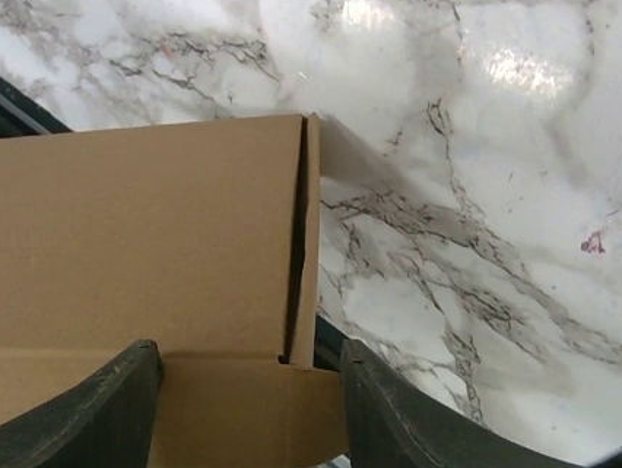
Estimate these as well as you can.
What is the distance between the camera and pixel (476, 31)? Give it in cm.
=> Approximately 19.7 centimetres.
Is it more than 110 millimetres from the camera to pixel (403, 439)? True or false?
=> false
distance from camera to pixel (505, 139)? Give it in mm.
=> Somewhere near 204 millimetres.
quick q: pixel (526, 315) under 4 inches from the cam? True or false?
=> false
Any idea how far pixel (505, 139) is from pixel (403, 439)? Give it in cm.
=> Around 14.8 centimetres.
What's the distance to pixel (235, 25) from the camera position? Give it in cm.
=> Maybe 26.2 centimetres.
